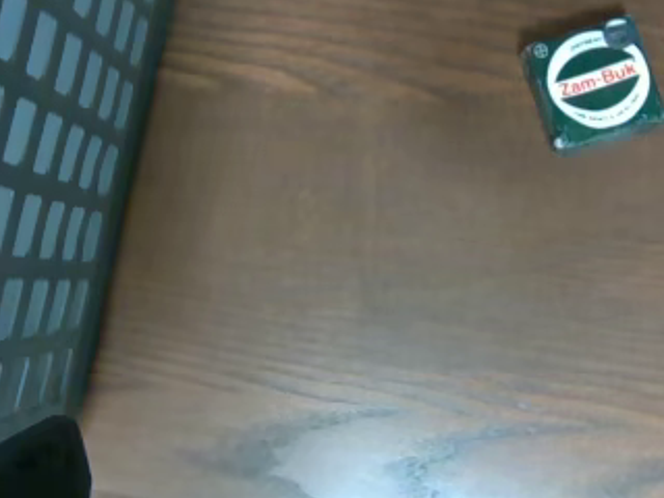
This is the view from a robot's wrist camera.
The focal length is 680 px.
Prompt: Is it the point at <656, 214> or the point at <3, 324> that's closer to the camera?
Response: the point at <3, 324>

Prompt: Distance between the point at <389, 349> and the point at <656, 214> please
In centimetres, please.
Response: 17.1 centimetres

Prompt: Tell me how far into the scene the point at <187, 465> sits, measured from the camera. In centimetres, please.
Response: 40.2 centimetres

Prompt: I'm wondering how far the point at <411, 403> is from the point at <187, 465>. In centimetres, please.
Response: 13.4 centimetres

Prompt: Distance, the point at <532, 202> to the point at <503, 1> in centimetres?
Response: 12.3 centimetres

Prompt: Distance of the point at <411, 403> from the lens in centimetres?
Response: 38.2 centimetres

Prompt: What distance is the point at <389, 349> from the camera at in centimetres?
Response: 38.7 centimetres

